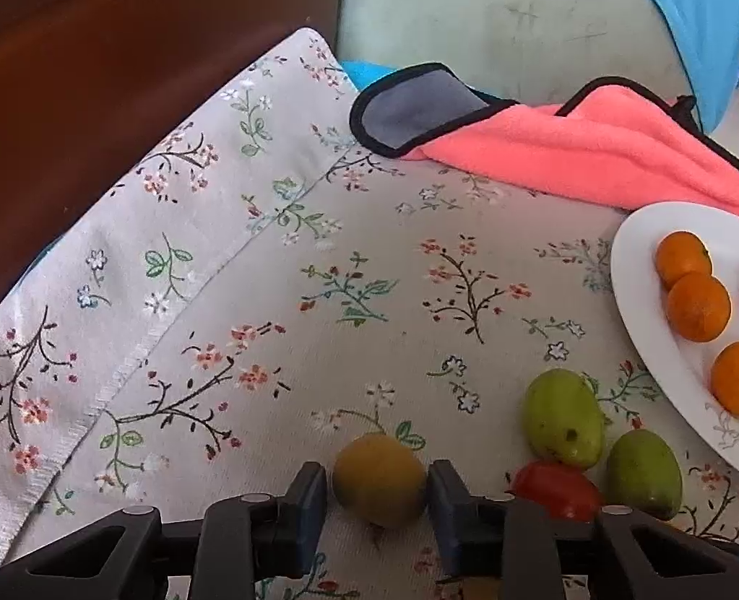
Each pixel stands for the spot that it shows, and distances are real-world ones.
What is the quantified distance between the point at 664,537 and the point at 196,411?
15.5 cm

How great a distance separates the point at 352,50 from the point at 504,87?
131mm

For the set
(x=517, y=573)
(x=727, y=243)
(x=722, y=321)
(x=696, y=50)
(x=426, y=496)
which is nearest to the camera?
(x=517, y=573)

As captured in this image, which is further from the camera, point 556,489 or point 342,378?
point 342,378

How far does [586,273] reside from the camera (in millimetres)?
256

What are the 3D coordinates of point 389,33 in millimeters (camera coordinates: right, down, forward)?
(15, -220, 406)

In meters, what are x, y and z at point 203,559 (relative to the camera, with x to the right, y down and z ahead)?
(-0.027, 0.040, 0.075)

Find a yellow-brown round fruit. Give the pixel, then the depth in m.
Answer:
(378, 479), 0.137 m

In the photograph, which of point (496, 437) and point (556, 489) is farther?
point (496, 437)

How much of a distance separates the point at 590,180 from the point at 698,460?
17.5cm

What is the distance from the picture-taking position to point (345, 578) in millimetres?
147

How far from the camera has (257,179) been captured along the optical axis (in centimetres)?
25.7

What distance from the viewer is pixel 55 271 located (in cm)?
18.2

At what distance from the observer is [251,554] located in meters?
0.078

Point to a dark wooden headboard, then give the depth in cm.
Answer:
[16, 100], 15.3 cm

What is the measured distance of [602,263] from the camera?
0.264 m

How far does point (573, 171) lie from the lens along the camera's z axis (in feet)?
0.965

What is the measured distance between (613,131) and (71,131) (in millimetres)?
287

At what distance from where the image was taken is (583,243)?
27.5 centimetres
